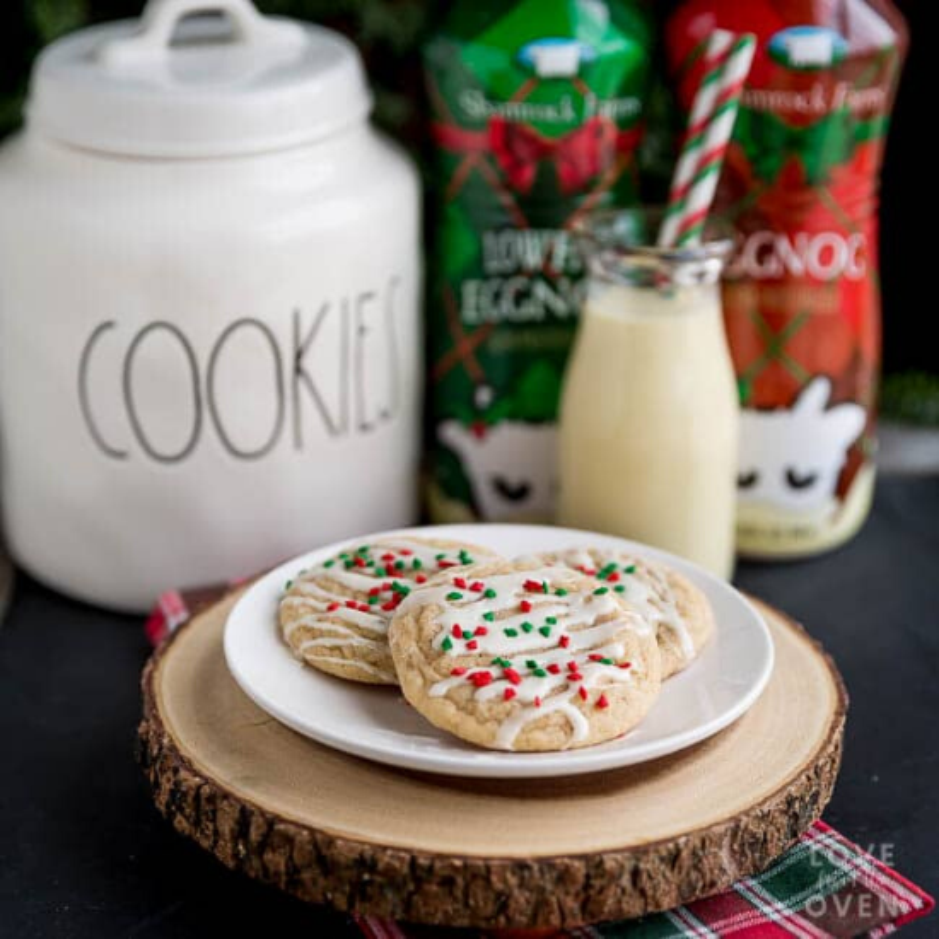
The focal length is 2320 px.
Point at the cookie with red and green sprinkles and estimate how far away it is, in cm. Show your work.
Pixel: (526, 658)
Endpoints: (390, 637), (659, 675)
Size in the image = √((659 − 390)² + (675 − 637)²) = 272 px
True size ≈ 8.2 cm
Distance = focal length × true size ÷ size in the image = 2320 × 8.2 ÷ 272 = 69.9 cm
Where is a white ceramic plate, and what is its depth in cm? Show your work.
Pixel: (451, 755)
Endpoints: (236, 678), (769, 673)
Size in the image = √((769 − 236)² + (678 − 673)²) = 533 px
True size ≈ 16.3 cm
Distance = focal length × true size ÷ size in the image = 2320 × 16.3 ÷ 533 = 70.9 cm
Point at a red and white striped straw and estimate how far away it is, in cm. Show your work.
Pixel: (707, 137)
Endpoints: (675, 246), (734, 33)
Size in the image = √((734 − 675)² + (246 − 33)²) = 221 px
True size ≈ 7.9 cm
Distance = focal length × true size ÷ size in the image = 2320 × 7.9 ÷ 221 = 82.9 cm
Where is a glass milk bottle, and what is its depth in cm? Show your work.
Pixel: (649, 396)
Endpoints: (639, 212), (659, 547)
Size in the image = √((659 − 639)² + (547 − 212)²) = 336 px
True size ≈ 12.3 cm
Distance = focal length × true size ÷ size in the image = 2320 × 12.3 ÷ 336 = 84.9 cm
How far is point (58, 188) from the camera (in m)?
0.824
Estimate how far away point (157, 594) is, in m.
0.873
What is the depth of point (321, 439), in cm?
86.7
